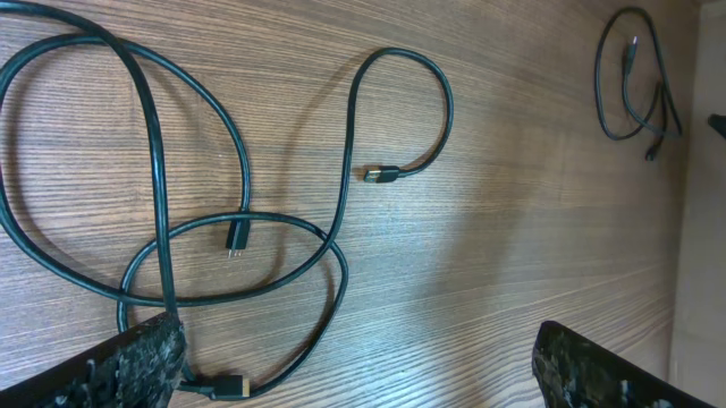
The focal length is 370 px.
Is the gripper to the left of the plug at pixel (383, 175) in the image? Yes
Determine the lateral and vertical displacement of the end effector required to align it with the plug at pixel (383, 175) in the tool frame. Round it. Right: 0.02 meters; down: 0.04 meters
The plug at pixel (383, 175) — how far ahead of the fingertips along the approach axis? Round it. 0.22 meters
